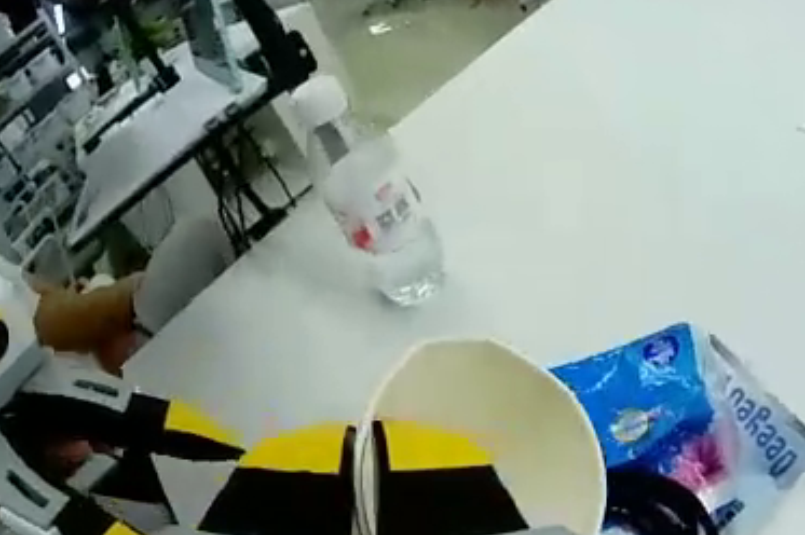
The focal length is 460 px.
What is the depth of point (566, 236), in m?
0.317
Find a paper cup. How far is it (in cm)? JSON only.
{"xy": [471, 387], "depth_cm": 11.9}
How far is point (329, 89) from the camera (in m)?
0.252
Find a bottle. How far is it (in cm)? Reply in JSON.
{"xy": [365, 188], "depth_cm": 27.1}
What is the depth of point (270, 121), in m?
1.764
